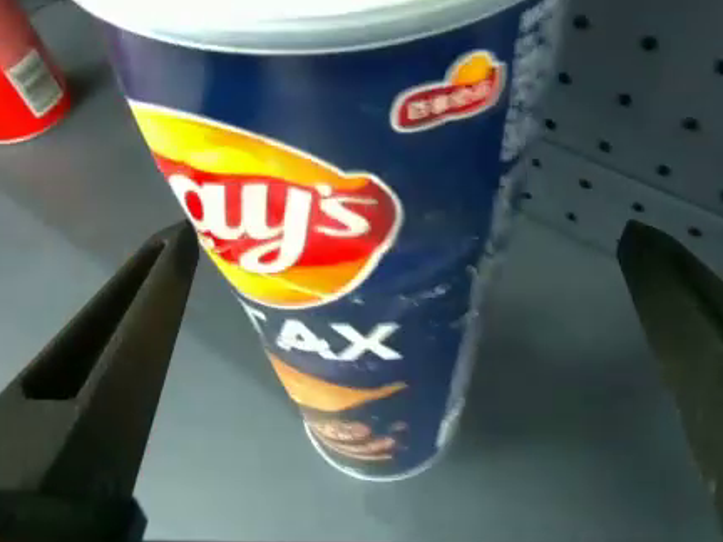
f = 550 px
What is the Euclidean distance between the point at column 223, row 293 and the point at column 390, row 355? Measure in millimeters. 179 mm
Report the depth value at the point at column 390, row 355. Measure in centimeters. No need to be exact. 12 cm
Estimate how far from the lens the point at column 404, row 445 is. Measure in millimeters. 176 mm
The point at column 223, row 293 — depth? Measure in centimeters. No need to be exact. 28 cm
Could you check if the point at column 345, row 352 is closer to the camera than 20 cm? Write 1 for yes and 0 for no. 1
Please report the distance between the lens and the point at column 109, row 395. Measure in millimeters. 84 mm
